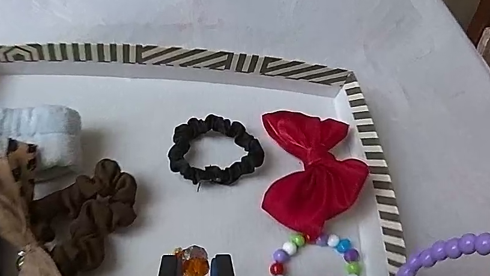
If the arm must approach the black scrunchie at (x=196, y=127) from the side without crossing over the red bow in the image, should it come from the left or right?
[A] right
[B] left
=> B
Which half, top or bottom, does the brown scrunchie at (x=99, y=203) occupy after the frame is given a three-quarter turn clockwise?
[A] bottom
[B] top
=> A
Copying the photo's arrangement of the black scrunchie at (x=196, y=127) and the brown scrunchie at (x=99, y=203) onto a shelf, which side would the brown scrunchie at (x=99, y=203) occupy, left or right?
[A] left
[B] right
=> A
